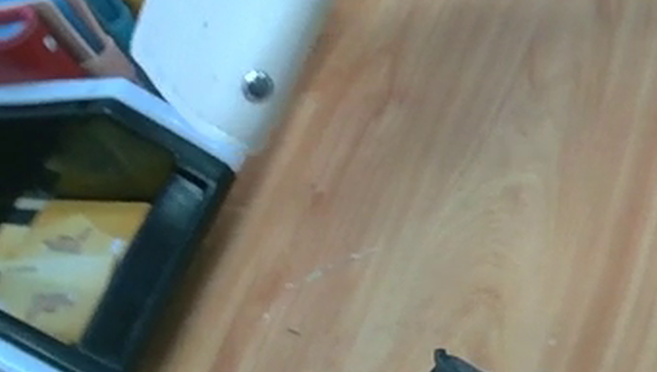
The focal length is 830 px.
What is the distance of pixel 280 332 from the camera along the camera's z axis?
35.1 cm

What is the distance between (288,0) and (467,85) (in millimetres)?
230

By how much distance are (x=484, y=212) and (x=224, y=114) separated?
185mm

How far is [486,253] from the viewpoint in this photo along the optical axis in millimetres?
337

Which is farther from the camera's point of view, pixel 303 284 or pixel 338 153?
pixel 338 153

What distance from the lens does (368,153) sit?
0.399m

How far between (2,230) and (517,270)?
11.56 inches

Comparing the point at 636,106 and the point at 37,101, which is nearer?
the point at 636,106

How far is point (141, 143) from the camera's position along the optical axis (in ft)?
1.246

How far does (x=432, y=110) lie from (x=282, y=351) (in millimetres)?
134

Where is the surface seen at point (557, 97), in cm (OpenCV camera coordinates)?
(9.5, -3.6, 37.5)

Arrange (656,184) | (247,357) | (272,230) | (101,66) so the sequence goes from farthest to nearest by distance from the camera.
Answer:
(101,66) > (272,230) > (247,357) > (656,184)

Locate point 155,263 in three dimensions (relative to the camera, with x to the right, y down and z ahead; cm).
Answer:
(-7.6, 3.4, 35.9)

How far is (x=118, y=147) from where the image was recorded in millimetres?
391

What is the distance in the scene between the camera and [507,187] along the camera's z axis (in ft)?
1.163

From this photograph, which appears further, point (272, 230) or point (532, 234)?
point (272, 230)

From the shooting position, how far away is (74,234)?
428 millimetres

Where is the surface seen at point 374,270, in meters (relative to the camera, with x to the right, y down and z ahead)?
(0.018, 0.036, 0.353)

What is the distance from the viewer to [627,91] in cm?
36.2

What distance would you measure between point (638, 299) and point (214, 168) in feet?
0.601

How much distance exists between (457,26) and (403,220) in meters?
0.118

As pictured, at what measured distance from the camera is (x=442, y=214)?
1.178 ft

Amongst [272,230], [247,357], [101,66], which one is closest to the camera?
[247,357]
